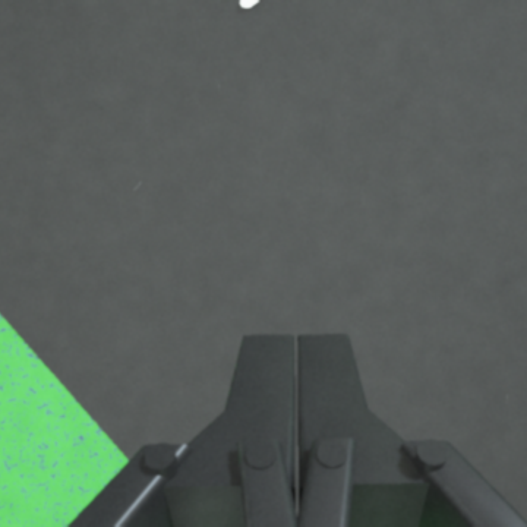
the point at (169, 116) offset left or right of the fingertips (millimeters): 74 to the left
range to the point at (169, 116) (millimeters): 341
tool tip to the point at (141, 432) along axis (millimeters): 133
